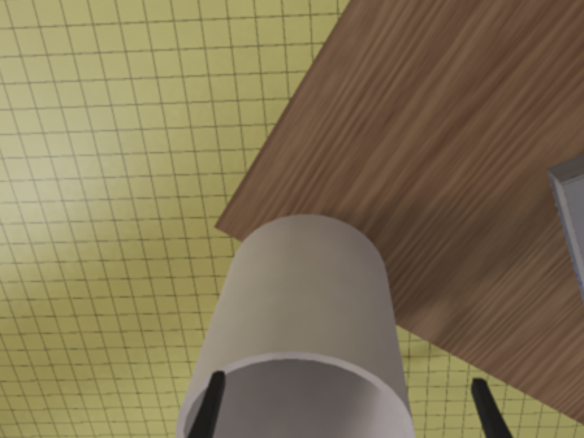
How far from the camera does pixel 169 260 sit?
0.29 meters

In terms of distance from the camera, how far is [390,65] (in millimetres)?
233

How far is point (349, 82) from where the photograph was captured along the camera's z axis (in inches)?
9.35

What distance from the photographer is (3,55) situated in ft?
0.81

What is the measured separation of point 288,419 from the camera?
256 millimetres

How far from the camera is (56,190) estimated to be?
27.7cm

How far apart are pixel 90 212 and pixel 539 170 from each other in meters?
0.24

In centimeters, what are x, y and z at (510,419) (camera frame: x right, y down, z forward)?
(14.4, 13.2, 32.7)

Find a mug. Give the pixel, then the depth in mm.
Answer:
[301, 408], 263 mm

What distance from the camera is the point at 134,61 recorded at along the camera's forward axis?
243 millimetres

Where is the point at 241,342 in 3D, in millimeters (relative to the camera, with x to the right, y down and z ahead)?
(-18, 45, 185)

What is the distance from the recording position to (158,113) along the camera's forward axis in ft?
0.83
